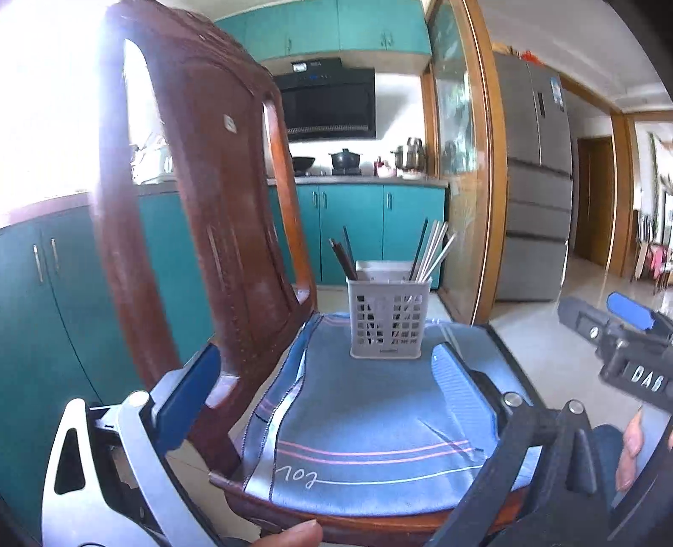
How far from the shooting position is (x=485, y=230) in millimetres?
1012

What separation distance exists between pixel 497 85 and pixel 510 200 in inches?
29.04

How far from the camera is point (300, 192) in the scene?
5.310ft

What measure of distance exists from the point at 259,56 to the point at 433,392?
218.7cm

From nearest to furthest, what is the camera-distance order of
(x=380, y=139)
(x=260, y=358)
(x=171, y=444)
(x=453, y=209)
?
(x=171, y=444)
(x=260, y=358)
(x=453, y=209)
(x=380, y=139)

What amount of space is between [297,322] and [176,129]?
13.98 inches

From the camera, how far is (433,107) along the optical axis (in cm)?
163.2

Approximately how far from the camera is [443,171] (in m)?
1.607

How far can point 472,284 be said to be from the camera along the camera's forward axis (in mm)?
1170

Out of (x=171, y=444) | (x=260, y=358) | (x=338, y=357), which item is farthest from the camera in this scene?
(x=338, y=357)

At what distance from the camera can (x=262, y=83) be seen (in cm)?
37.7

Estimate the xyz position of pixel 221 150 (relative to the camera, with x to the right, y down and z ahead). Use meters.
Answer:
(-0.143, -0.155, 0.279)

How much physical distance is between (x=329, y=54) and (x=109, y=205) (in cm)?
199.6

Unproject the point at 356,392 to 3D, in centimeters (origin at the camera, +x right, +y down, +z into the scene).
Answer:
(3.2, 18.5, 37.9)

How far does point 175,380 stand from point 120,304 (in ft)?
0.385

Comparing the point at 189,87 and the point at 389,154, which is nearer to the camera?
the point at 189,87

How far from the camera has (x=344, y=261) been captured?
0.405 metres

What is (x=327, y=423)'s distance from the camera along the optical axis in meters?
0.317

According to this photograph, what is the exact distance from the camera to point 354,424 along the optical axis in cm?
31.4

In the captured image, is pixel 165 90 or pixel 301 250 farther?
pixel 301 250

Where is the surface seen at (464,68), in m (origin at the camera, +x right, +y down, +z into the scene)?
(0.701, -1.096, 0.946)

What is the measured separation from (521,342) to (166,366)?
1.511m

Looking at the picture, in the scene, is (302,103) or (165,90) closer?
(165,90)
